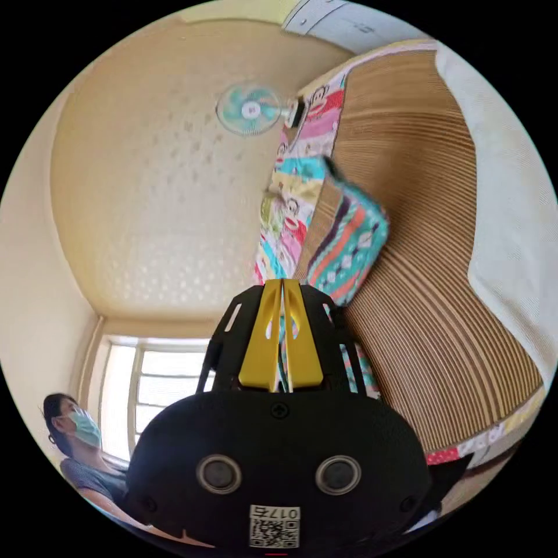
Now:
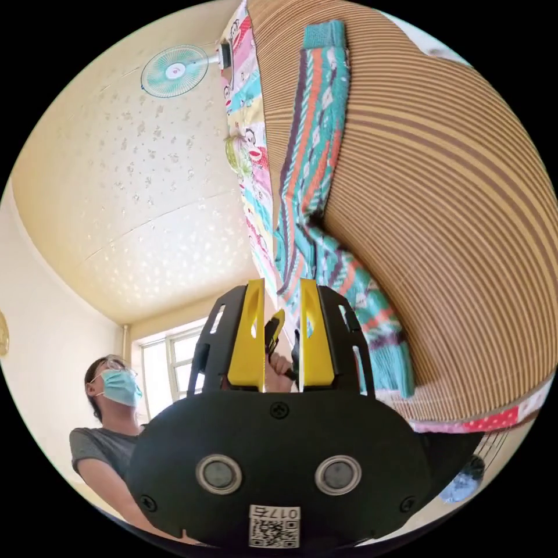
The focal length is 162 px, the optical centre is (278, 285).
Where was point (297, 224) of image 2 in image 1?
hidden
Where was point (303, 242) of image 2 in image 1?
hidden
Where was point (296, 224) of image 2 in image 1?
hidden
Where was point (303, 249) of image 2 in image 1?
hidden
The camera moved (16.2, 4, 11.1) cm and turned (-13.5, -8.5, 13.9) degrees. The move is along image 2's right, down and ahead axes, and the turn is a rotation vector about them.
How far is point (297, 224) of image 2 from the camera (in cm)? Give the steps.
In image 1: hidden, so can't triangulate
Depth: about 32.8 cm
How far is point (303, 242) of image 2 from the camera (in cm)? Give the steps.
In image 1: hidden, so can't triangulate
Depth: about 33.3 cm
